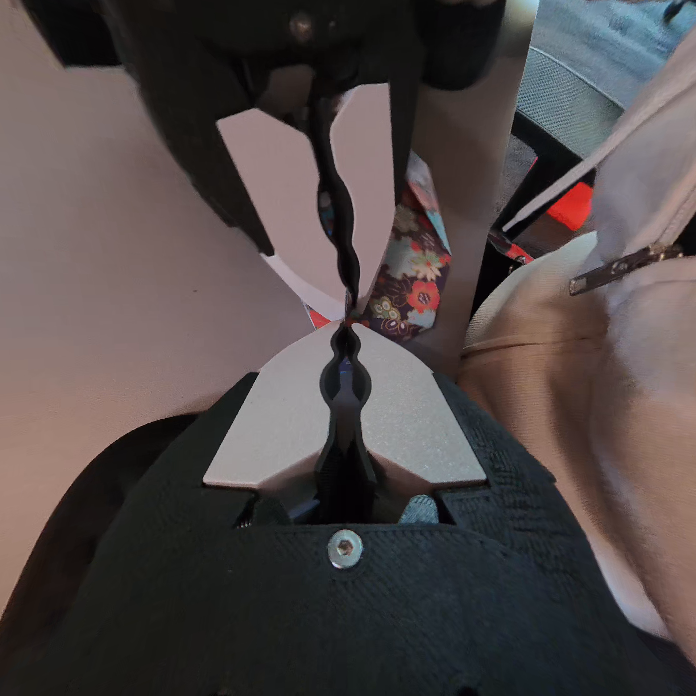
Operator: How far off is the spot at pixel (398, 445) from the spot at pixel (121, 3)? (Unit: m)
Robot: Close to 0.119 metres.
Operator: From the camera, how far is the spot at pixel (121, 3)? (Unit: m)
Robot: Roughly 0.065 metres.
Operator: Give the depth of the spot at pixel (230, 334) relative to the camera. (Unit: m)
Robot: Looks like 0.141 metres.
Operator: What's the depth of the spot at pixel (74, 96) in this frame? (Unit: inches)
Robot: Somewhere near 5.7 inches.
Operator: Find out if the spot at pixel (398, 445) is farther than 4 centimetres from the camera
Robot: yes
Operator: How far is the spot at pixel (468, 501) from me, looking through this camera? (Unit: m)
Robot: Looks like 0.060 metres.
